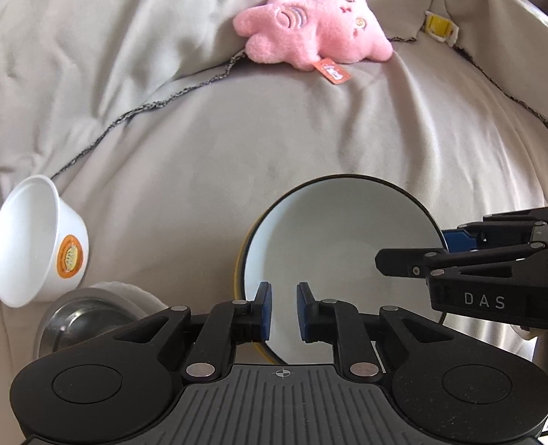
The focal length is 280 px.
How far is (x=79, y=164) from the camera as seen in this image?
0.33 meters

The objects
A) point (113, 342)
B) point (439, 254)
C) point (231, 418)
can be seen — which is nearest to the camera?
point (231, 418)

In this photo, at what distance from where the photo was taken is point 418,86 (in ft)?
1.17

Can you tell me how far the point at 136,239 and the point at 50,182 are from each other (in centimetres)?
11.9

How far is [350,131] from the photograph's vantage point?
1.043ft

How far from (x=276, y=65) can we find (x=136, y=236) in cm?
31.5

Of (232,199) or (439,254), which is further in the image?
(232,199)

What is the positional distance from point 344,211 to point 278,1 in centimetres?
35.3

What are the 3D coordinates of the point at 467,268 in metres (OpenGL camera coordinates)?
(0.089, -0.021, -0.105)

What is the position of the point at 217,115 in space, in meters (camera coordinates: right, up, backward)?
(-0.074, 0.140, -0.340)

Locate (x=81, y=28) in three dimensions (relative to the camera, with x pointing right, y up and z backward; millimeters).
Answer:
(-253, 251, -227)

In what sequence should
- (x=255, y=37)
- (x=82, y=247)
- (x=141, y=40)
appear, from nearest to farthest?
(x=82, y=247)
(x=141, y=40)
(x=255, y=37)

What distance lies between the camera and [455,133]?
0.32 metres

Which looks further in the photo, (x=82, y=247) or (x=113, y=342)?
(x=82, y=247)

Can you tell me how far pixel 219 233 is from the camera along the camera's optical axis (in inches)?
10.90

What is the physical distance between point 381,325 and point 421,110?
1.135ft

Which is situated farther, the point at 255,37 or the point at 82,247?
the point at 255,37

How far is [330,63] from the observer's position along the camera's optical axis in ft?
1.18

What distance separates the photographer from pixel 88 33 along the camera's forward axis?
0.24 m

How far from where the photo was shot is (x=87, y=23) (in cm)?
22.7

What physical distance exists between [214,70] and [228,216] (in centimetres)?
25.4

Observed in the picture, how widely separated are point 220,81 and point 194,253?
0.851 ft

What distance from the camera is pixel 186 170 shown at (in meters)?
0.31
